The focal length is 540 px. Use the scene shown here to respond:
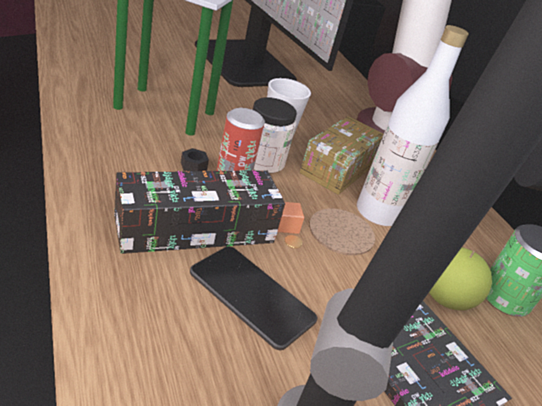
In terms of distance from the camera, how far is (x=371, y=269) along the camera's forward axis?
38.1cm

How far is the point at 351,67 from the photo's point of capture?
133.1cm

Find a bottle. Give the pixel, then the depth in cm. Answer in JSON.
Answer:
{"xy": [411, 135], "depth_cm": 74.0}

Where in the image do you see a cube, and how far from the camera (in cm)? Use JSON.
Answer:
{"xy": [291, 218], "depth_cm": 75.2}

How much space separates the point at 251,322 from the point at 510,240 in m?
0.363

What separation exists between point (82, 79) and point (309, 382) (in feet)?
2.472

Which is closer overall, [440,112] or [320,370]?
[320,370]

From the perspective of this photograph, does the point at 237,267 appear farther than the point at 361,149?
No

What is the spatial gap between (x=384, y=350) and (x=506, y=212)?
220.8 cm

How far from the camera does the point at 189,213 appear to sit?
660 millimetres

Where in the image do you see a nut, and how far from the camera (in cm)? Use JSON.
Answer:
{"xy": [194, 160], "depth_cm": 82.7}

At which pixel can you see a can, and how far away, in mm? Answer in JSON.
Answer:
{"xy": [527, 269], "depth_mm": 683}

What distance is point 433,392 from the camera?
1.901ft

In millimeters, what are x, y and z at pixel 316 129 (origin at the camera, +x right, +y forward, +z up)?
(87, 1034, 141)

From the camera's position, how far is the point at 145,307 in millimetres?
611

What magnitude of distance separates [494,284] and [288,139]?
0.369 meters

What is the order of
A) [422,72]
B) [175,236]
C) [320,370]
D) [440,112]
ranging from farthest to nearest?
[422,72] → [440,112] → [175,236] → [320,370]

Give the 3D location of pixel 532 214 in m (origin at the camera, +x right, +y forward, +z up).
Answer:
(1.188, 2.426, -0.052)

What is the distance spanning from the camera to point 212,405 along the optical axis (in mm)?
533

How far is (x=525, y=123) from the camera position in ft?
0.924

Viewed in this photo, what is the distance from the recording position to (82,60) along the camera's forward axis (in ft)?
3.453
